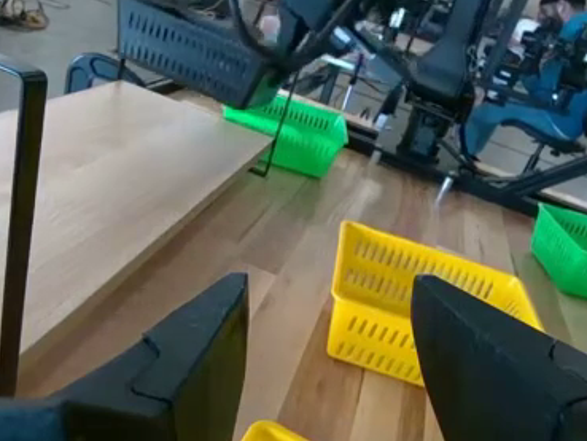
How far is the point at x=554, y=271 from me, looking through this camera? The depth is 570 mm.
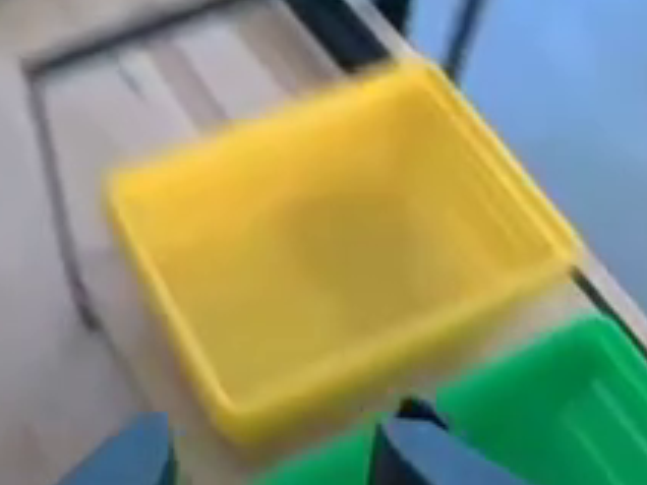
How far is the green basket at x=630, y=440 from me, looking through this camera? The depth is 378 mm.
